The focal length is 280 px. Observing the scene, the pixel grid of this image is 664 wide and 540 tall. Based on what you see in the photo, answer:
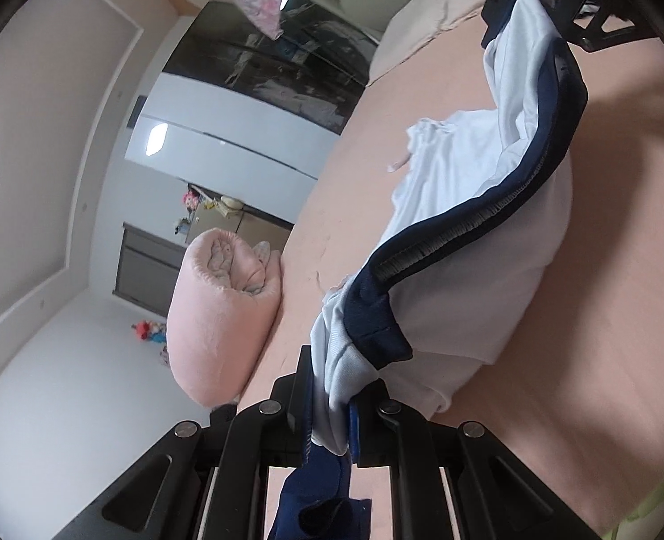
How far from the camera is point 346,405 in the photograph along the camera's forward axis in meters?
0.083

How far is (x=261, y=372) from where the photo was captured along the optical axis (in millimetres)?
829

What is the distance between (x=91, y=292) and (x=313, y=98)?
2981 millimetres

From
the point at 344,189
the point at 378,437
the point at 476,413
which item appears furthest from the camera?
the point at 344,189

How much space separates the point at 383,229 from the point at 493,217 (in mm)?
330

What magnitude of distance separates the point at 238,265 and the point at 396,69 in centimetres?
96.3

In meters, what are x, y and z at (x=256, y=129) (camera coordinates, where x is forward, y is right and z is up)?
(1.724, -0.527, 1.002)

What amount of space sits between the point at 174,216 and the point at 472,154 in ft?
7.945

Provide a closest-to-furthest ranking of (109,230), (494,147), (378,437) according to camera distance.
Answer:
(378,437), (494,147), (109,230)

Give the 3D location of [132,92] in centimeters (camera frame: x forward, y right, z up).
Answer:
(155.0, -172.6, 158.9)

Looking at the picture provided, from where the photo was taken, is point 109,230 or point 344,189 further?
point 109,230

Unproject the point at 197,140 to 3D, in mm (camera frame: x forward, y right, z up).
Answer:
(1659, -955, 943)

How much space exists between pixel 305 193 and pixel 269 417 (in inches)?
78.64

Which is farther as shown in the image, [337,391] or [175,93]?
[175,93]

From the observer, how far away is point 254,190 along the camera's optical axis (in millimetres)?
1878

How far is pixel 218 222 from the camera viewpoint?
1905 mm

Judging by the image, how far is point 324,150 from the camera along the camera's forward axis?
1876 millimetres

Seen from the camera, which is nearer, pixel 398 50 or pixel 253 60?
pixel 398 50

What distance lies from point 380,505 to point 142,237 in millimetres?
2795

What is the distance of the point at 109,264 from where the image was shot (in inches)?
84.47

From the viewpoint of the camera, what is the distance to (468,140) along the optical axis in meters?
0.263

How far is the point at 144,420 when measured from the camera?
1.592 meters

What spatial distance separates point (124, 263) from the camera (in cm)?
223.8
